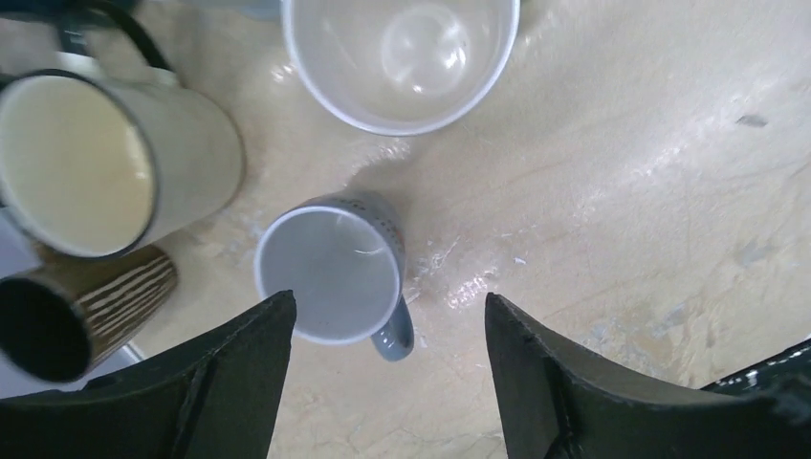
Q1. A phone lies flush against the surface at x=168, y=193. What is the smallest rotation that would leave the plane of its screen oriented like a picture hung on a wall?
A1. 1°

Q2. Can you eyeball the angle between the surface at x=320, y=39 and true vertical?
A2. 13°

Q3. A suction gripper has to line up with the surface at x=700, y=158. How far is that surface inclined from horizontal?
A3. 0°

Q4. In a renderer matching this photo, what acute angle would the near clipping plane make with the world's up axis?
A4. 72°

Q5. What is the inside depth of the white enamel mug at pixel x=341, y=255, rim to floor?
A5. 9 cm

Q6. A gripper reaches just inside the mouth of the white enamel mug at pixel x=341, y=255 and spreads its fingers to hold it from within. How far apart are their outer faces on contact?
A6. 6 cm

